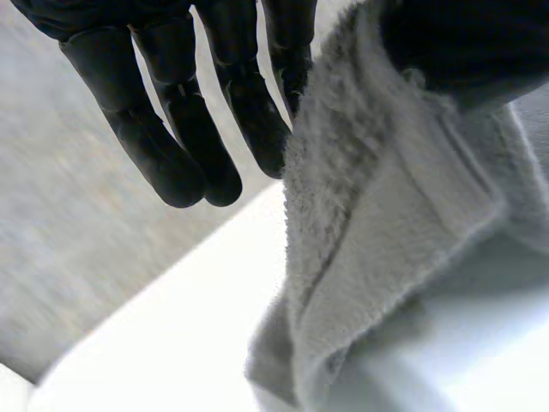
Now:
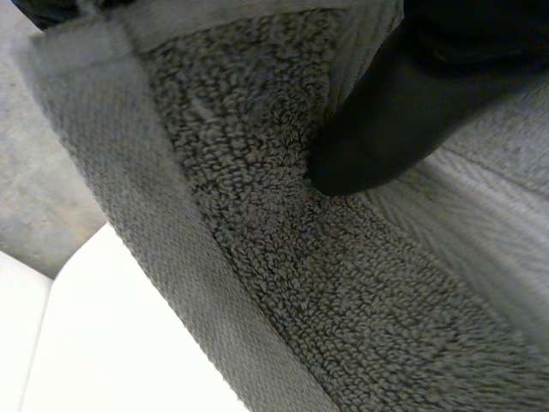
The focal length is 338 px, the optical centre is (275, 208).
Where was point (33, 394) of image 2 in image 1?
out of view
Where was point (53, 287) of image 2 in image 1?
[34, 397]
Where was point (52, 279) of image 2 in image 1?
[34, 384]
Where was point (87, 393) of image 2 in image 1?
out of view
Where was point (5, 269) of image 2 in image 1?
out of view
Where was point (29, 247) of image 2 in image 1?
[17, 348]
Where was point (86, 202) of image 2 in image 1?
[85, 301]
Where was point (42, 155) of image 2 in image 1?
[49, 254]
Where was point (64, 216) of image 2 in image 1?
[61, 315]
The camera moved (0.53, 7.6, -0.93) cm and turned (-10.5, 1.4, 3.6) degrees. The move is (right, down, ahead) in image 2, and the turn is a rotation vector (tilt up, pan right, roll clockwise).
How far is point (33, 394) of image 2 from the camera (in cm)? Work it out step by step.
In image 1: out of view, so can't triangulate
Depth ≈ 32.9 cm
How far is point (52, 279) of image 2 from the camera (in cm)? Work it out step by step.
In image 1: (34, 384)
Lens distortion: small
Corrected for the turn = (34, 384) rotated by (10.5, -1.4, -3.6) degrees = (50, 327)
Shift in y = 327 − 279 = 48 px
Pixels from centre = 327 − 208 = 119 px
Depth = (focal length × move down − pixels from centre × move ahead) ÷ shift = (338 × 7.6 − 119 × (-0.93)) ÷ 48 = (2568.8 − (-110.67)) ÷ 48 = 2679.47 ÷ 48 = 55.8 cm
